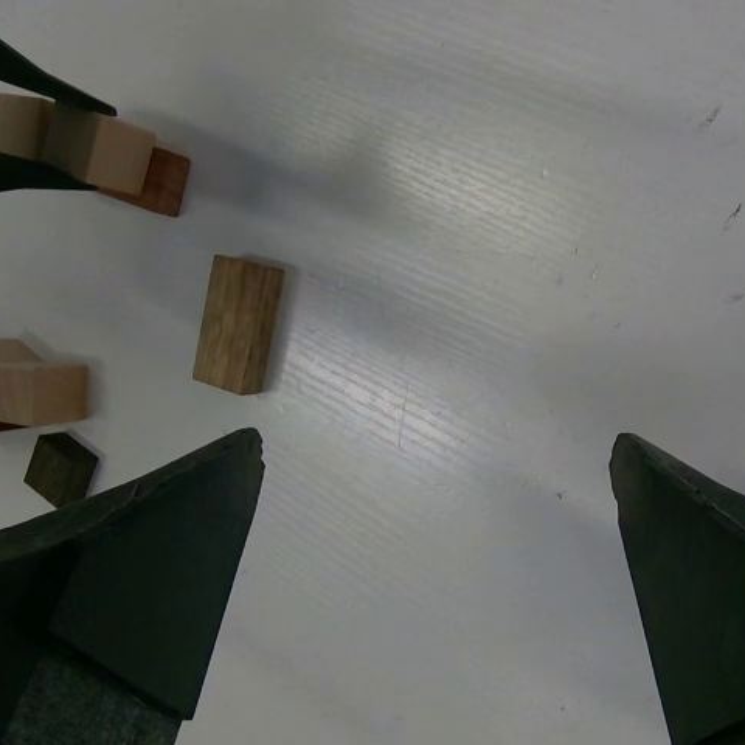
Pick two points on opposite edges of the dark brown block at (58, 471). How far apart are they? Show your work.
Physical size ≈ 3.3 cm
Edge pixels: (41, 494), (79, 444)
Apparent size = √((79 - 41)² + (494 - 444)²) = 63 px
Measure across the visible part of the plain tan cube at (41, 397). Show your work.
Physical size ≈ 3.1 cm
Edge pixels: (41, 362), (41, 424)
Apparent size = 424 - 362 = 62 px
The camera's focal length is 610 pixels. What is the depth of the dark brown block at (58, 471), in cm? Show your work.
Distance from the camera = focal length · physical size / apparent size = 610 · 3.3 / 63 = 32.0 cm
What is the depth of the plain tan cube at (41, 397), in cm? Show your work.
Distance from the camera = focal length · physical size / apparent size = 610 · 3.1 / 62 = 30.5 cm
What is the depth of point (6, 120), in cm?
27.0
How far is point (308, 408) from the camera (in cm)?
27.8
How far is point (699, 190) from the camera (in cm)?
21.8
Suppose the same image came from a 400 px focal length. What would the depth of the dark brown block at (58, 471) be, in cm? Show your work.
Distance from the camera = focal length · physical size / apparent size = 400 · 3.3 / 63 = 21.0 cm
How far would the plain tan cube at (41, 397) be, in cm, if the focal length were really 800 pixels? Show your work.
Distance from the camera = focal length · physical size / apparent size = 800 · 3.1 / 62 = 40.0 cm
